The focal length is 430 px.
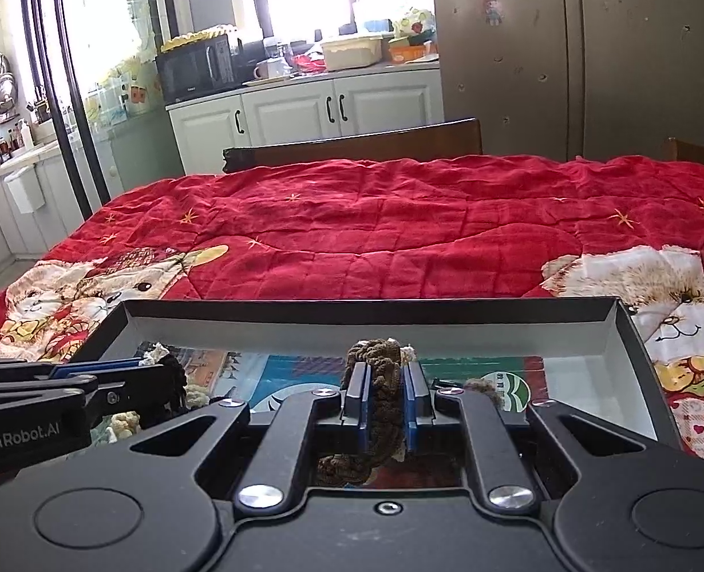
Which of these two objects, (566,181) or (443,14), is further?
(443,14)

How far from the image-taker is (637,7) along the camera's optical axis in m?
0.836

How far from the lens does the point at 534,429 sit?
0.260 ft

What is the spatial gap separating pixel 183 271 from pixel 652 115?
52.85 inches

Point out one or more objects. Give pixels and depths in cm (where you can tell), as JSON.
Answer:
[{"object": "cream cord", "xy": [124, 421]}, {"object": "red bear-print quilt", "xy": [419, 230], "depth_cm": 36.7}, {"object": "brown rope", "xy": [382, 361]}, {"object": "box", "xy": [367, 324], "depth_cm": 23.6}]

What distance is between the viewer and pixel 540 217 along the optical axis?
1.178 feet

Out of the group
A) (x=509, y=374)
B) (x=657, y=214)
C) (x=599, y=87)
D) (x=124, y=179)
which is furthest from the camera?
(x=124, y=179)

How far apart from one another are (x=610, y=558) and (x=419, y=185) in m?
0.434

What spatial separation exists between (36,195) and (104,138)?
108.1cm

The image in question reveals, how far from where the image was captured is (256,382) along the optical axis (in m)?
0.236

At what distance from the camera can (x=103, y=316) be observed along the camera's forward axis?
1.125 feet

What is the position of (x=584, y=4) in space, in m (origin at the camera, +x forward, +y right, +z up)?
(0.895, 0.654, 0.815)

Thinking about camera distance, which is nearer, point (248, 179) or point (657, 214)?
point (657, 214)

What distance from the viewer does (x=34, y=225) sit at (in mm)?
2443

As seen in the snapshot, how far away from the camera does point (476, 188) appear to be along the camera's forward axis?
42.5 cm

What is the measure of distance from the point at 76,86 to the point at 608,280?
199.2 cm

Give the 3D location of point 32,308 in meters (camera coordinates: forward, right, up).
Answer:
(0.378, -0.358, -0.028)

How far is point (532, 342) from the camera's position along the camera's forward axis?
214 mm
